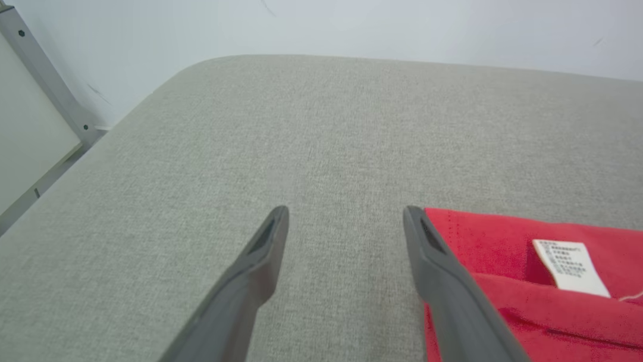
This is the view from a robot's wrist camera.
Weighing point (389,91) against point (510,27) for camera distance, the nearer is point (389,91).
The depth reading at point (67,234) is 7.6 inches.
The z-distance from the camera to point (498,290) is 4.4 inches.
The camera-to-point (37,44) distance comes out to 23.6 inches.
